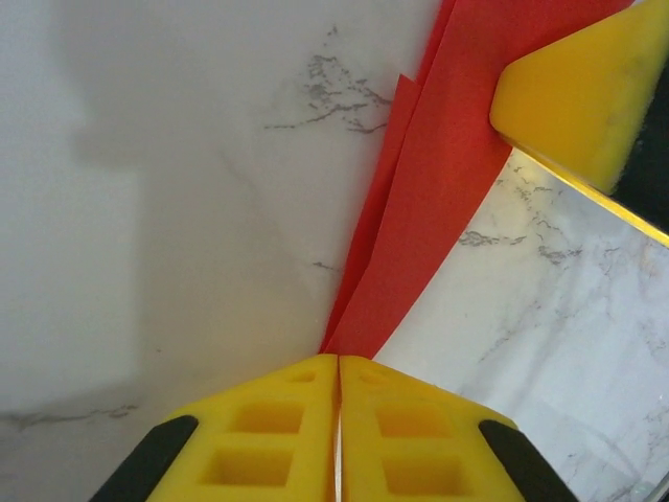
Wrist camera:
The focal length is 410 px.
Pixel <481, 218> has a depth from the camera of 112 millimetres.
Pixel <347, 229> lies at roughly 87 millimetres from the camera.
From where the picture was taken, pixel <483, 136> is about 102 millimetres away.
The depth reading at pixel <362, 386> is 74 millimetres.
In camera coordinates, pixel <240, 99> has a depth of 68 millimetres.
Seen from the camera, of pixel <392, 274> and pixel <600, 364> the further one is pixel <600, 364>.
